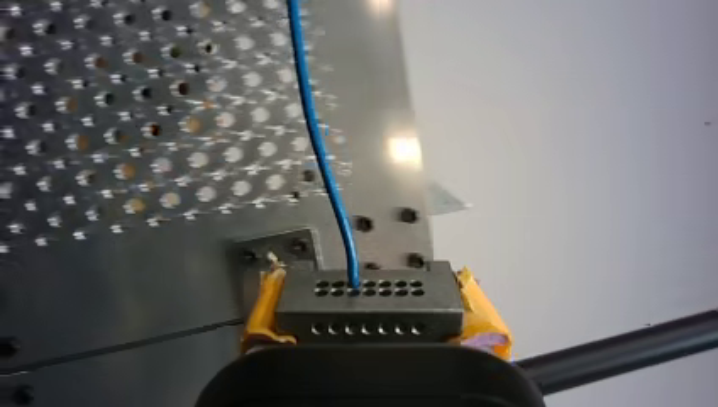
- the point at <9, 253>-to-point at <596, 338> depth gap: 13.4 centimeters
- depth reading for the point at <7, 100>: 27.0 centimeters
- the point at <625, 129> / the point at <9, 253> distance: 40.5 centimeters
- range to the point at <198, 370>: 31.1 centimeters
